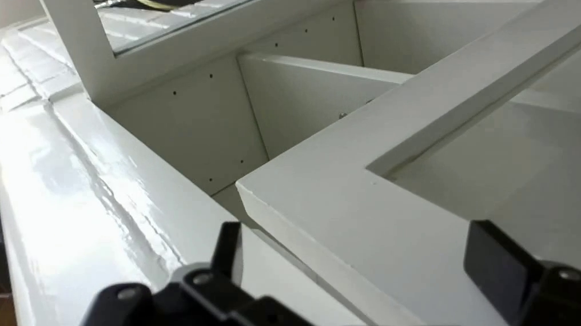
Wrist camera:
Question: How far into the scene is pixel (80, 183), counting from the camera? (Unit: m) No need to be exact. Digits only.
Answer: 0.39

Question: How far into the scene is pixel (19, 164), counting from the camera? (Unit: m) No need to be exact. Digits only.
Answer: 0.47

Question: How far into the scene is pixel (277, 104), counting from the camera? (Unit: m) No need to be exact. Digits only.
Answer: 0.77

